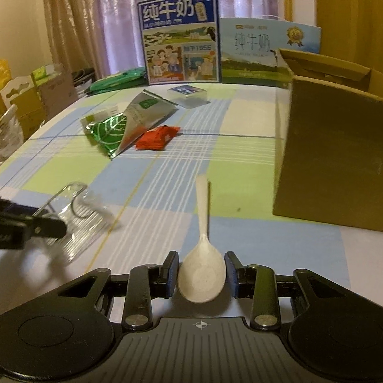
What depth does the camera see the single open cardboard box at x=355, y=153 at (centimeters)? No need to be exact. Approx. 13 cm.
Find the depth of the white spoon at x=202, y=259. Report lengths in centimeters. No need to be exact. Approx. 14 cm.
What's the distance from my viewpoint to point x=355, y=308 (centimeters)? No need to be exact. Approx. 5 cm.
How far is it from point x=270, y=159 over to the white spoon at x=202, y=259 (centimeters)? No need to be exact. Approx. 19 cm.
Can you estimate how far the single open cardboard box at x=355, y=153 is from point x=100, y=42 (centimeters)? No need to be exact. Approx. 179 cm.
